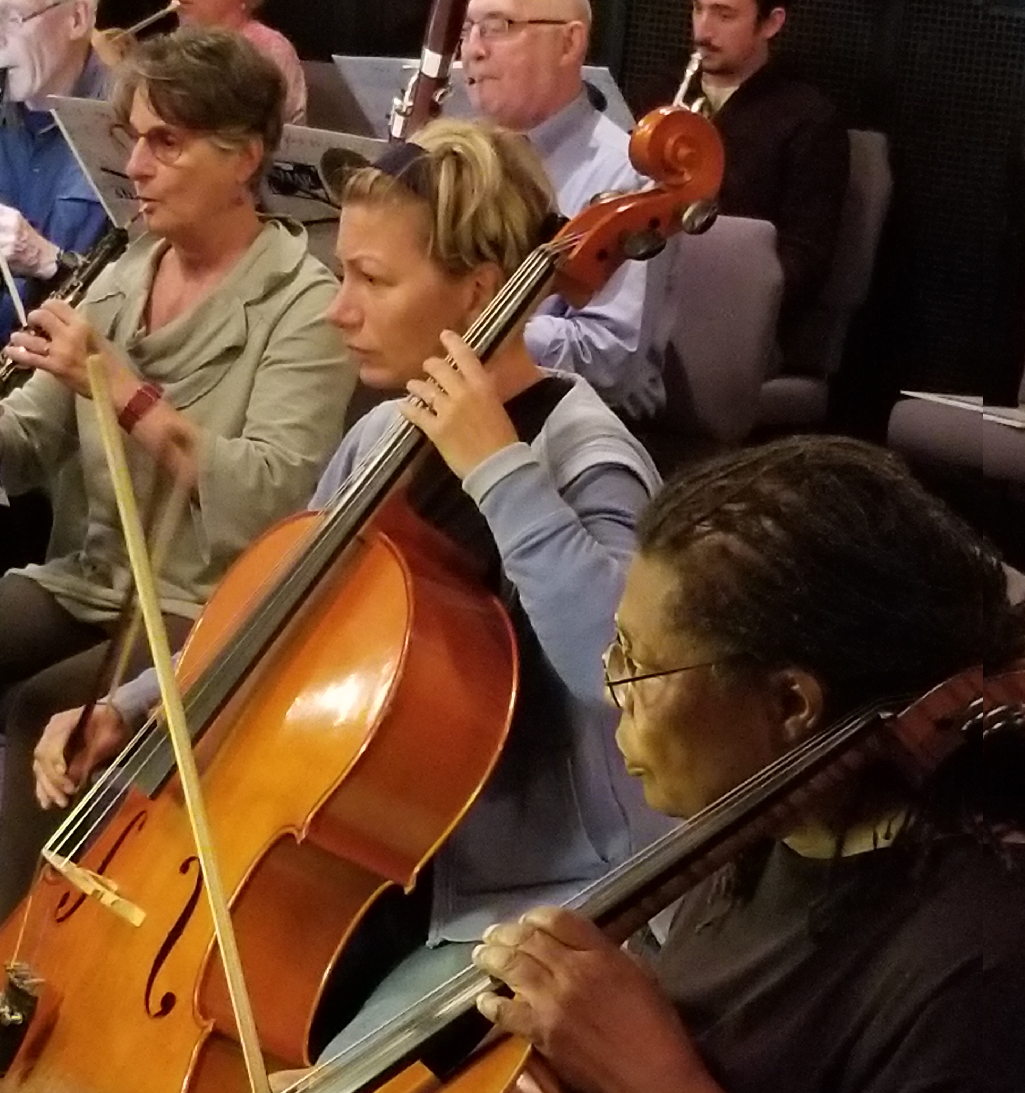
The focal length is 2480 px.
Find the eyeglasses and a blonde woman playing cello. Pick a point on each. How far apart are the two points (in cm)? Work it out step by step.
Eyeglasses: pixel (631, 674), depth ≈ 211.1 cm
Blonde woman playing cello: pixel (503, 516), depth ≈ 246.1 cm
Offset in the image plane ≈ 17.7 cm
Depth offset = 246.1 − 211.1 = 35.0 cm
Distance = √(offset in the image plane² + depth offset²) = √(17.7² + 35.0²) = 39.2 cm
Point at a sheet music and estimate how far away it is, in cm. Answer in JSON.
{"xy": [277, 193], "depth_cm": 303.4}
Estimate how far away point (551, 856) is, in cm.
263.8
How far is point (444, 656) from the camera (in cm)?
249.0
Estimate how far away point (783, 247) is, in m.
2.665
